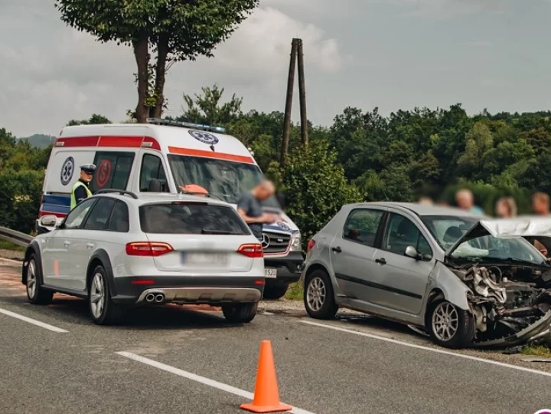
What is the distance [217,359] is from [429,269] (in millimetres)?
3220

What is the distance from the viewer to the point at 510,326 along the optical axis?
35.6 feet

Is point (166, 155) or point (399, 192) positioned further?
point (166, 155)

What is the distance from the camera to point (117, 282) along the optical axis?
11026mm

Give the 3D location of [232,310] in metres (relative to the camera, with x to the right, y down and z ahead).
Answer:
(-0.54, 1.29, 12.20)

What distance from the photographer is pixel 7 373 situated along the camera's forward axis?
27.3 feet

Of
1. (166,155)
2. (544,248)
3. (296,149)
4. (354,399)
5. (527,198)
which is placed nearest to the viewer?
(354,399)

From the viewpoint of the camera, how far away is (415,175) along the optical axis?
1159cm

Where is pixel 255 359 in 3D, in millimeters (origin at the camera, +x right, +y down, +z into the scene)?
(-195, 1471, 9414)

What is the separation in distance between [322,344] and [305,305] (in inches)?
113

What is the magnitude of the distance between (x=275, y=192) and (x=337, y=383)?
7976 mm

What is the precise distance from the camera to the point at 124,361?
29.7ft

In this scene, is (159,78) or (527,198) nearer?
(527,198)

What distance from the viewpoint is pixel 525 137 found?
13.9 m

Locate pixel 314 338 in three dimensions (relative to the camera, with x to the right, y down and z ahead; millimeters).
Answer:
(442, 1500, 11163)

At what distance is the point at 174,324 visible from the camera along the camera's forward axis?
39.2ft

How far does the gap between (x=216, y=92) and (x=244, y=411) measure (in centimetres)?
5070

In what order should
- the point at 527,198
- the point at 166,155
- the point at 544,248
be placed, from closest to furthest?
the point at 527,198 → the point at 544,248 → the point at 166,155

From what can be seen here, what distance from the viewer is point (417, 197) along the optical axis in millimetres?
11435

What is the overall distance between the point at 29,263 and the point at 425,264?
224 inches

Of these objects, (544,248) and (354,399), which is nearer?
(354,399)

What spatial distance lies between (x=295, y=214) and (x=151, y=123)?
1109 centimetres

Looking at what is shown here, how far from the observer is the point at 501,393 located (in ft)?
27.1
